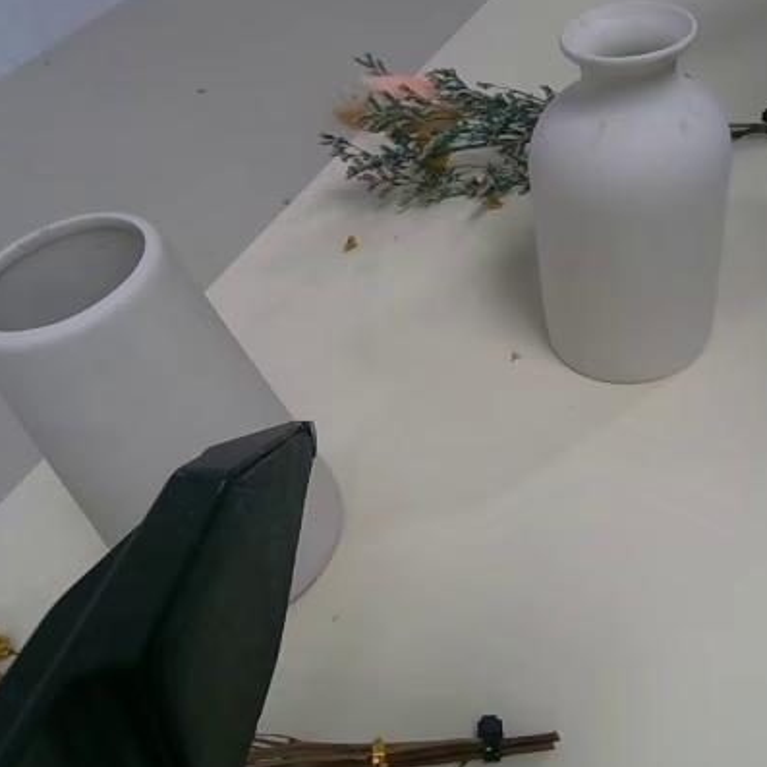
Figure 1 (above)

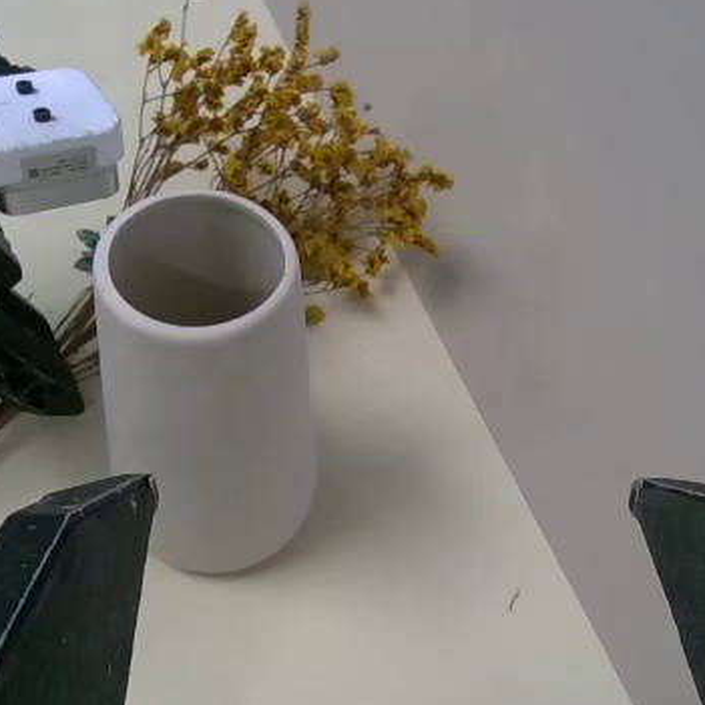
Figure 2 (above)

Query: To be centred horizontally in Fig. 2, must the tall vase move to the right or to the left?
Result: right
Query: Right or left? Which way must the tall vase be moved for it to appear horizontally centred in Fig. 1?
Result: left
